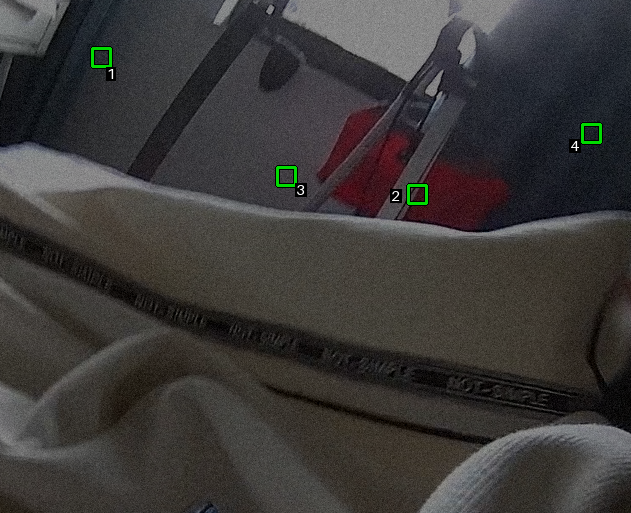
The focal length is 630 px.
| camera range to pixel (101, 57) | 1.78 meters |
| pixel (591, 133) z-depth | 1.54 meters |
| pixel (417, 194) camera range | 1.26 meters |
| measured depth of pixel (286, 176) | 1.76 meters |
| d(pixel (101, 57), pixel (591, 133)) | 1.40 meters |
